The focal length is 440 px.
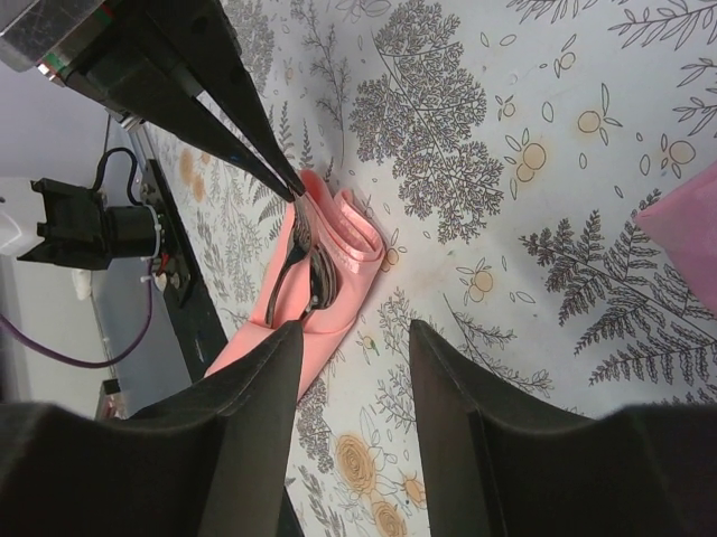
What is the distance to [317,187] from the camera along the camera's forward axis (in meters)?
0.274

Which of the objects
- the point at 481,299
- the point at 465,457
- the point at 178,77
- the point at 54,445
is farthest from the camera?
the point at 481,299

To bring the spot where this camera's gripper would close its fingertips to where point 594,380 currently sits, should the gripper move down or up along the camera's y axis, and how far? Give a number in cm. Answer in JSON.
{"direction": "down", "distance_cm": 2.4}

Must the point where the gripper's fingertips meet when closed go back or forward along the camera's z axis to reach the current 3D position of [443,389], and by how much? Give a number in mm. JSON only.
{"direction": "back", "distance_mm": 61}

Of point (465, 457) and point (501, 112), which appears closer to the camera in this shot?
point (465, 457)

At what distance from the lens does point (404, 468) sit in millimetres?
259

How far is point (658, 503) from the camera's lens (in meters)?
0.031

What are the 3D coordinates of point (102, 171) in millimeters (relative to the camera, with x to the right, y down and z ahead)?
(-297, -118, 505)

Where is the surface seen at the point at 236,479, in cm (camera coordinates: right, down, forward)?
(-2.0, 3.4, 7.2)

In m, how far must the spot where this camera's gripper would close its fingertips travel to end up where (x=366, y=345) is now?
0.129

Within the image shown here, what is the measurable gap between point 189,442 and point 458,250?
0.598 feet

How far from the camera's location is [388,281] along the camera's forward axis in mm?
257

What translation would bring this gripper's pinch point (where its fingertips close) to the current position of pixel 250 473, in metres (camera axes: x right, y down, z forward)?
(-0.018, 0.017, -0.069)

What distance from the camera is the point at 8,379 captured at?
6.614 ft

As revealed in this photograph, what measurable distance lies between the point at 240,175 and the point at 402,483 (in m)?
0.277

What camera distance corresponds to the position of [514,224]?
0.194 meters

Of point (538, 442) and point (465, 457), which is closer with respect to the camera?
point (538, 442)

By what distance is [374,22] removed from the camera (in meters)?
0.247

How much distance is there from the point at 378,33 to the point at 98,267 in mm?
407

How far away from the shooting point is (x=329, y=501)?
322mm

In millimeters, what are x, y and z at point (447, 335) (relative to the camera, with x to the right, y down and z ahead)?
(46, 32, 227)

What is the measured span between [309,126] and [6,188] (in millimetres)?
307

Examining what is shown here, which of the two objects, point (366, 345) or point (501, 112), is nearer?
point (501, 112)

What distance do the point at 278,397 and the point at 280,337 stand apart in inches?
0.84

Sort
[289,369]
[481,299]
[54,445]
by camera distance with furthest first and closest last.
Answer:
[481,299] → [289,369] → [54,445]

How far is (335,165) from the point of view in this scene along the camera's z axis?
0.285 metres

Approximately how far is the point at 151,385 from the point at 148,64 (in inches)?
23.86
